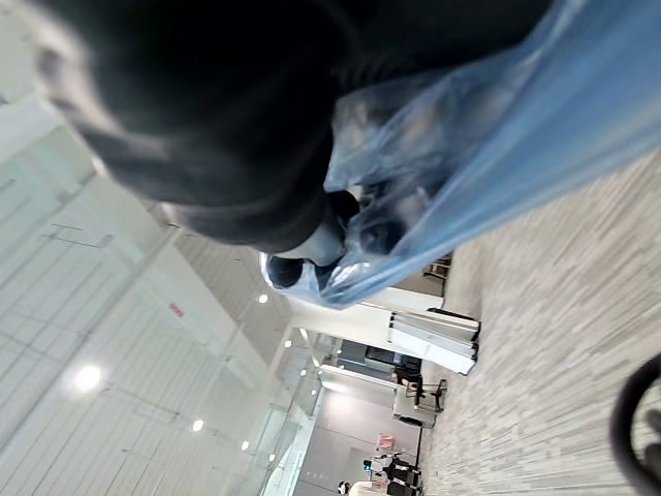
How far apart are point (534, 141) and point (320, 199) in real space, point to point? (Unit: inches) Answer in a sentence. Taking depth into account, point (534, 141) and point (320, 199) are 1.7 in apart.
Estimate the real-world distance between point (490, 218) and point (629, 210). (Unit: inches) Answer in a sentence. The straight-line distance between point (490, 218) and point (629, 210) is 70.2 in.
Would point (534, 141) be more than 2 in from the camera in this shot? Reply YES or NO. YES
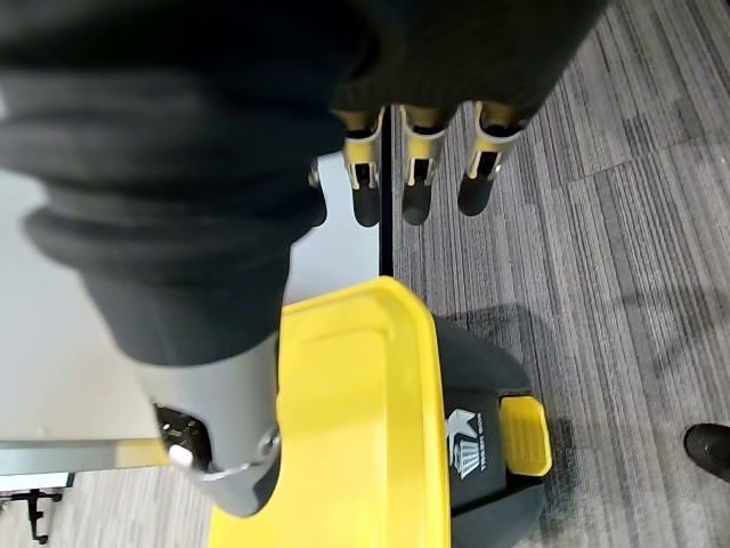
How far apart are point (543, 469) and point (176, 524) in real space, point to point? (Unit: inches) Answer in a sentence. Taking depth into account, point (543, 469) and point (176, 524) are 44.8 in apart.
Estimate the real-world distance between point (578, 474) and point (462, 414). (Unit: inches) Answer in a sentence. The straight-line distance between point (578, 474) and point (462, 414) is 12.5 in.
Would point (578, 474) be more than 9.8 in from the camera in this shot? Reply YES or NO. YES
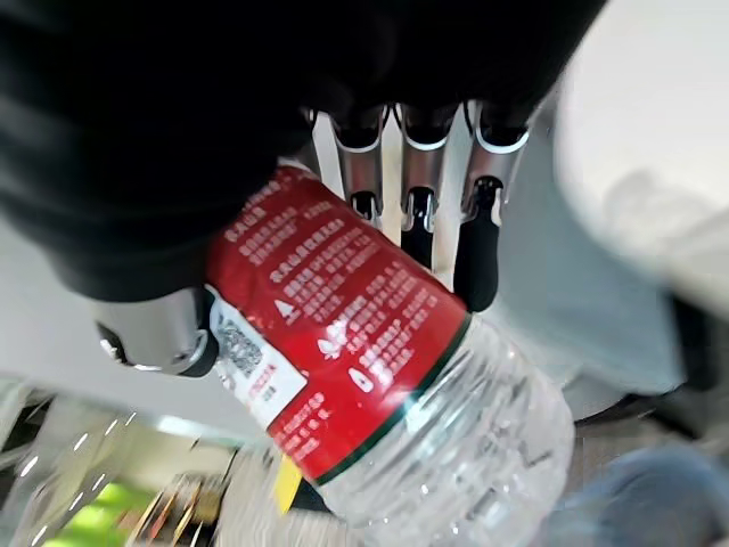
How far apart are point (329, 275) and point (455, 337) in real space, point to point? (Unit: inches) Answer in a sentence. Taking depth into account, point (329, 275) and point (455, 337) are 1.2 in apart.
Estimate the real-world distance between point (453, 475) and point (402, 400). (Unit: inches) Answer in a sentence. The straight-line distance between point (453, 475) and point (402, 400) is 0.8 in.
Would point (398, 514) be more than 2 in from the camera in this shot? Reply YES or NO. YES
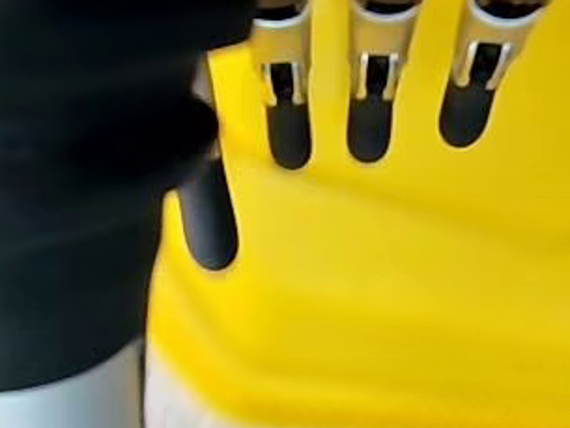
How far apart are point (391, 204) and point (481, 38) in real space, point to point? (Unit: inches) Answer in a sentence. Taking depth into account, point (391, 204) and point (481, 38) are 2.8 in apart.
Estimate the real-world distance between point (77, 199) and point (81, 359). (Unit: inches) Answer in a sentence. The straight-line distance between point (77, 199) and point (81, 359) is 0.7 in.
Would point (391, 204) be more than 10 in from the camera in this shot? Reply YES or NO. NO
